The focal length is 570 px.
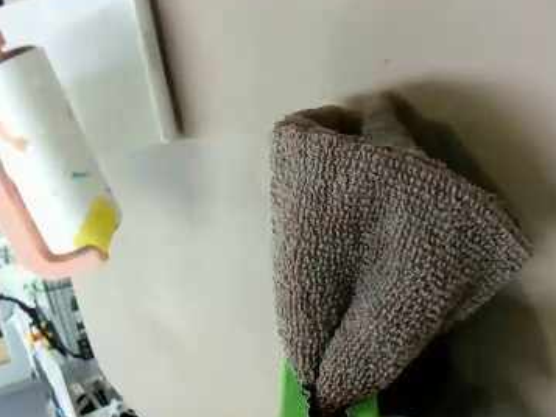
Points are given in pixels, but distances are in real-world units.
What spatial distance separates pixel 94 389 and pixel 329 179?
2257 millimetres

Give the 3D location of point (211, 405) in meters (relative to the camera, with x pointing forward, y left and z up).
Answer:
(0.405, 0.048, -0.147)

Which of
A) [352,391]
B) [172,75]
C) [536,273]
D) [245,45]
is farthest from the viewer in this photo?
[172,75]

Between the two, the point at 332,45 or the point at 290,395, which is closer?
the point at 290,395

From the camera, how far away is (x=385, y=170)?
0.12 meters

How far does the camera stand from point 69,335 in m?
1.97

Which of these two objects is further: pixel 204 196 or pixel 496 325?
pixel 204 196

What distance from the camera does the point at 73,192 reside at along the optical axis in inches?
10.10

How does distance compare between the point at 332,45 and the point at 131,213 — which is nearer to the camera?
the point at 332,45

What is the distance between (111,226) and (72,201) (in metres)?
0.03

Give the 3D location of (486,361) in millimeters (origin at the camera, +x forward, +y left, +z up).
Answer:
(175, -70, -50)

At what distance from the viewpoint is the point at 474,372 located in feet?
0.60

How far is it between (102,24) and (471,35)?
22.1 cm

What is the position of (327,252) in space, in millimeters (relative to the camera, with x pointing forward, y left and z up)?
(128, -11, -10)

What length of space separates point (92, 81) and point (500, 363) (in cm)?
25.4

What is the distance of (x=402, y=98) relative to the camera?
17.8 cm

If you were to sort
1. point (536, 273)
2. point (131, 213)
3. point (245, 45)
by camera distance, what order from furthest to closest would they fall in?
point (131, 213), point (245, 45), point (536, 273)

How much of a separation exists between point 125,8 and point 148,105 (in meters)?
0.06

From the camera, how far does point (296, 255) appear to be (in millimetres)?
129

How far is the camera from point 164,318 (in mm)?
437

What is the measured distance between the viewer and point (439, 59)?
0.16 m

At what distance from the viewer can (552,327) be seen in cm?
15.1

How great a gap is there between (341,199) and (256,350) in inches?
8.12
